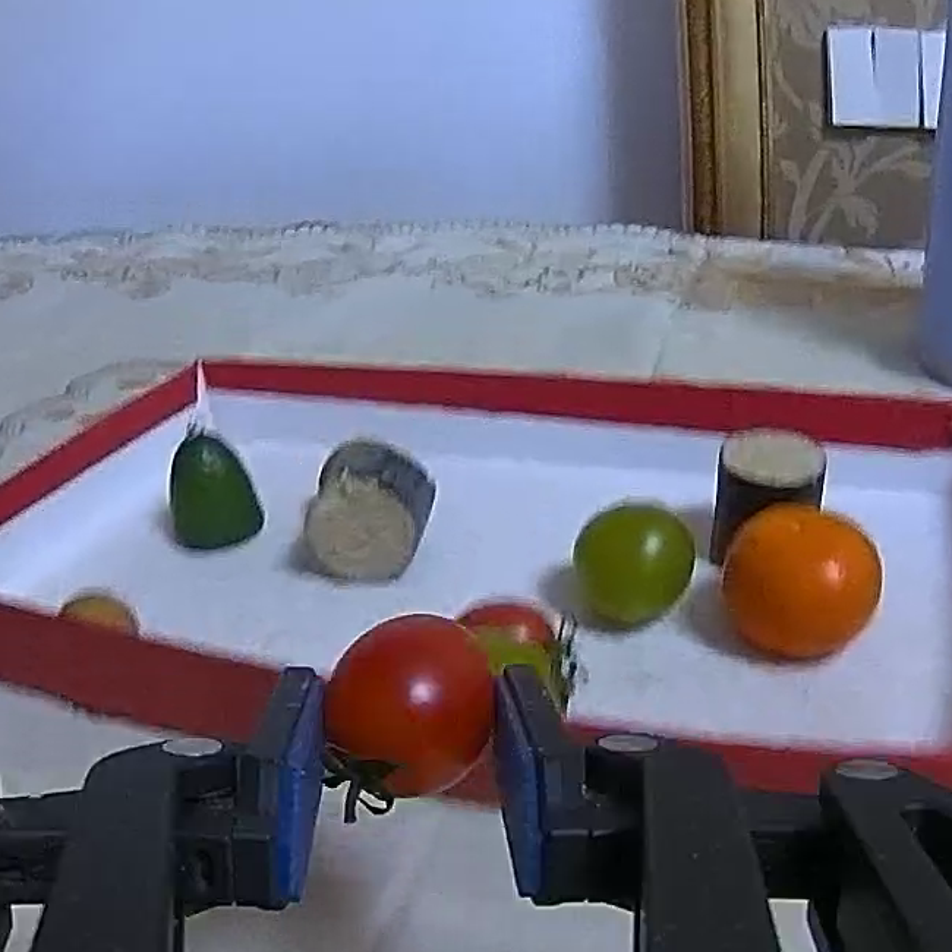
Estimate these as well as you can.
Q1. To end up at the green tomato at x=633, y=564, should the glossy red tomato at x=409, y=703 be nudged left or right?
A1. right

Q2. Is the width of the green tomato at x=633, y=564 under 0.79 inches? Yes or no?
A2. no

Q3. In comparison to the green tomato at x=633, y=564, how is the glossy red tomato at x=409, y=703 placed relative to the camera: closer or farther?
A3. closer

